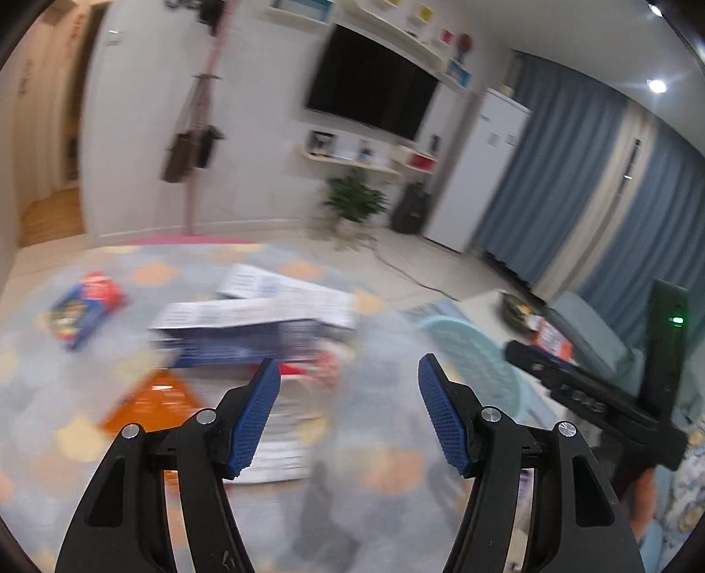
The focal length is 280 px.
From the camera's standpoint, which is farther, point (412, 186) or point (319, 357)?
point (412, 186)

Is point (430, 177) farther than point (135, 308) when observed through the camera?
Yes

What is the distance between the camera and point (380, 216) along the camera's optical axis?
247.8 centimetres

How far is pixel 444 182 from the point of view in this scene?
98.78 inches

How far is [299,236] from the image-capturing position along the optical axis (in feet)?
6.363

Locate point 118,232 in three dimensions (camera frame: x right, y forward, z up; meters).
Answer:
(-1.419, 1.206, 0.338)

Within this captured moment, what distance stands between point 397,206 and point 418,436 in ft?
8.149

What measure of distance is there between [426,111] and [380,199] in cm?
88.1

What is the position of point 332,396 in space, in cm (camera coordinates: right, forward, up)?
(-1.8, 23.5, -9.8)

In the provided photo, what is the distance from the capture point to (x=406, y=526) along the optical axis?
0.152 m

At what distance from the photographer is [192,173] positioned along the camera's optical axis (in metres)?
1.160

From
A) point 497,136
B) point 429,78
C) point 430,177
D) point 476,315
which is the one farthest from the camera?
point 430,177

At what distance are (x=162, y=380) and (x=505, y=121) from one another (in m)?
2.764

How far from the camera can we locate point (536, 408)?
0.735 metres

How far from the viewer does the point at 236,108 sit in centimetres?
122.2

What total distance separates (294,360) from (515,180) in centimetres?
291.4

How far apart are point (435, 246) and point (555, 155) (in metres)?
1.599

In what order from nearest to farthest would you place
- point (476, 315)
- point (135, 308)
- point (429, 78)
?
point (135, 308) → point (476, 315) → point (429, 78)

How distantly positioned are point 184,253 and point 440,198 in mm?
2509

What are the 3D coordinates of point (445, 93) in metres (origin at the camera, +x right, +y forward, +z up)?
(0.823, 1.907, 1.702)

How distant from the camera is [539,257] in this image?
7.332 ft

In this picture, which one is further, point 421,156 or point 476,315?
point 421,156

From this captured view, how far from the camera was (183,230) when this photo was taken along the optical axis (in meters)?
1.484
